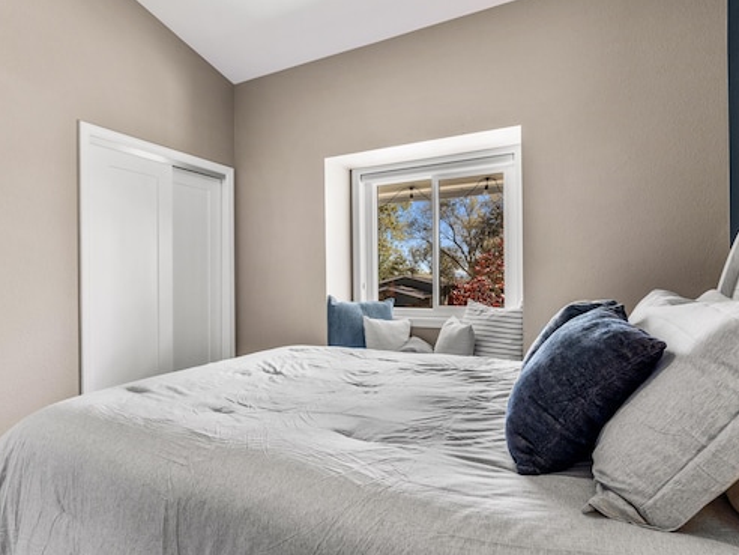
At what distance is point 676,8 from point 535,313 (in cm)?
165

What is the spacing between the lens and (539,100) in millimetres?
2722

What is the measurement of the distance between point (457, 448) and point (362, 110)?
2.64m

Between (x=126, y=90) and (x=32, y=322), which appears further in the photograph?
(x=126, y=90)

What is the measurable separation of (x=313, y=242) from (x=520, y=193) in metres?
1.46

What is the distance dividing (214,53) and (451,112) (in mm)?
1807

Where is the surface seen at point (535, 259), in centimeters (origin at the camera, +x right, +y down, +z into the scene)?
(93, -10, 275)

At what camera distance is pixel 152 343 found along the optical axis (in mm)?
3125

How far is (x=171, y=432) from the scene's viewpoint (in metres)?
1.16

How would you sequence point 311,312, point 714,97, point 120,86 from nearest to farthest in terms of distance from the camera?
1. point 714,97
2. point 120,86
3. point 311,312

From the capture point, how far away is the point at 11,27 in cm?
230

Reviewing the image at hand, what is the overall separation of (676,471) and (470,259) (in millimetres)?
2694

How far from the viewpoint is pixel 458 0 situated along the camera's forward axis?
277cm

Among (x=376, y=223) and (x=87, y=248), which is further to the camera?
(x=376, y=223)

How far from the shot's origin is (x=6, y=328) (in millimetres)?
2264

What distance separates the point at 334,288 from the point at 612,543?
2875 mm

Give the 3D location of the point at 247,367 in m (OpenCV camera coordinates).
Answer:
(-0.53, 0.39, 2.00)

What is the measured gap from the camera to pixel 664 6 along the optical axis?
2431 mm

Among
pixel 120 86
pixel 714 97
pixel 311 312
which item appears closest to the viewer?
pixel 714 97

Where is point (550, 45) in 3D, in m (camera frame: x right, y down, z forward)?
(0.99, -1.27, 2.68)

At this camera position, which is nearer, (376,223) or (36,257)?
(36,257)

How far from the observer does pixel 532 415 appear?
38.0 inches

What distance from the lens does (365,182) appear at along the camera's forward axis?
3716 millimetres
